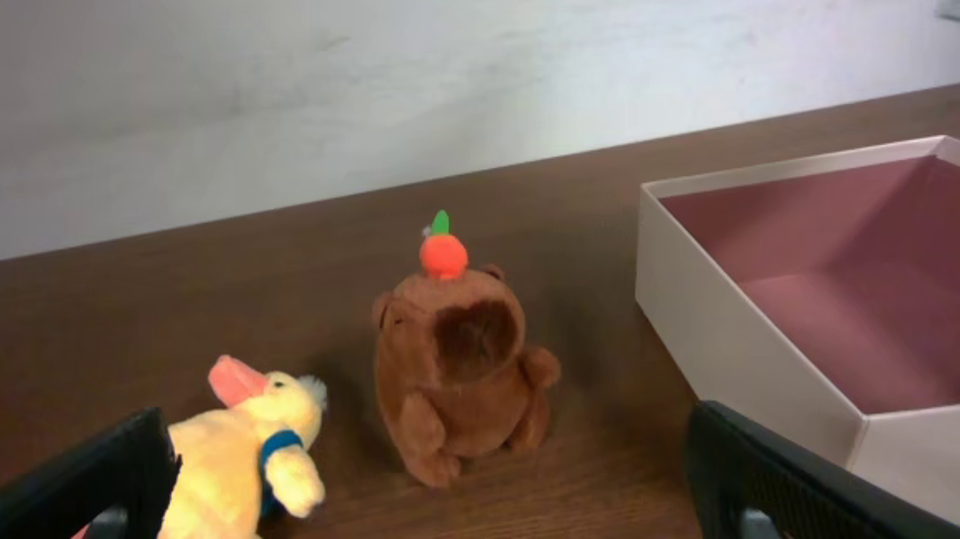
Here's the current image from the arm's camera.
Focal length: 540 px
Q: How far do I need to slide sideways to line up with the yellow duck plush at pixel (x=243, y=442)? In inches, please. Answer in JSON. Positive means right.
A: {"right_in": -4}
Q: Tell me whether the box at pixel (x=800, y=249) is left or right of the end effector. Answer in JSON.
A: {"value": "right"}
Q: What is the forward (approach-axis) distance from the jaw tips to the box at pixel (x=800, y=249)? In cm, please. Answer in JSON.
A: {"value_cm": 25}
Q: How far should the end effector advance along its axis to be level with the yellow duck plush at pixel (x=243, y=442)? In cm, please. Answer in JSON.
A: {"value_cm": 12}
